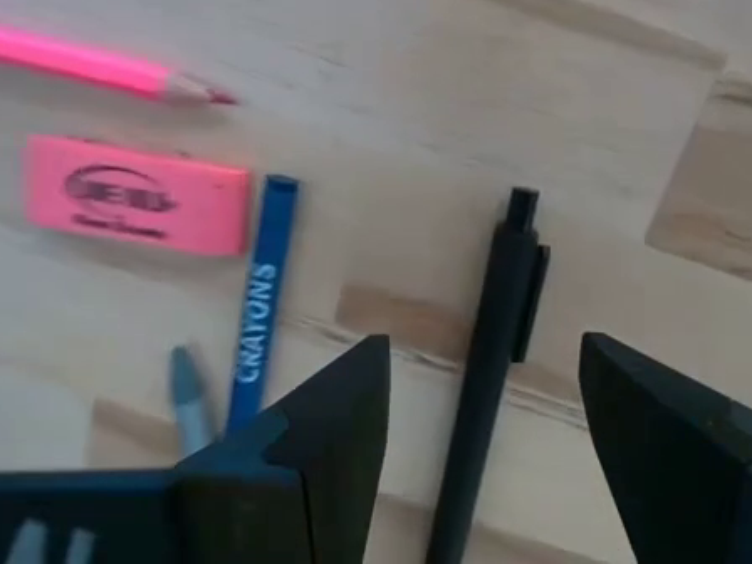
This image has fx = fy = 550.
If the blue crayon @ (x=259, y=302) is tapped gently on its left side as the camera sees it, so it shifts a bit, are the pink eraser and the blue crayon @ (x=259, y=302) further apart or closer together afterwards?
further apart
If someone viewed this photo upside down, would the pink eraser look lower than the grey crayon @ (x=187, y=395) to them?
yes
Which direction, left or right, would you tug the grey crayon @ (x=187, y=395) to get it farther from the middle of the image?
left
